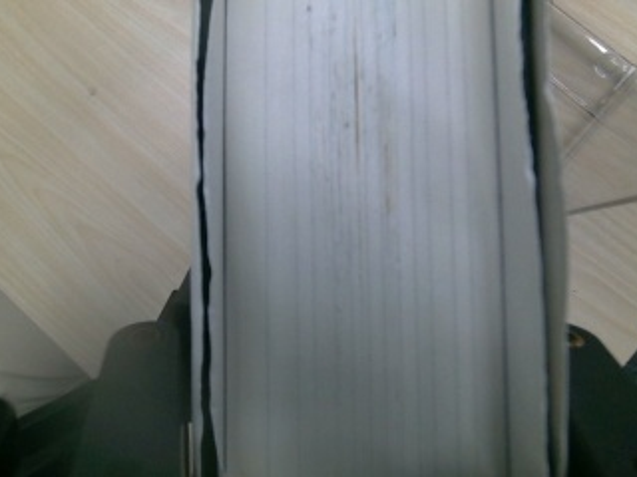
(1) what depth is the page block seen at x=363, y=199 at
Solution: 6.5cm.
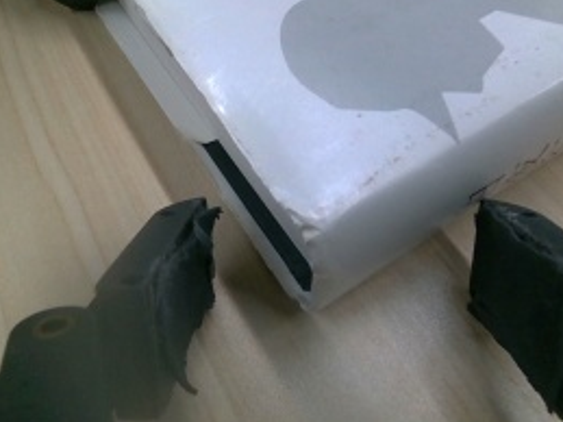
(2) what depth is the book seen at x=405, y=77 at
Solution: 7.1cm.
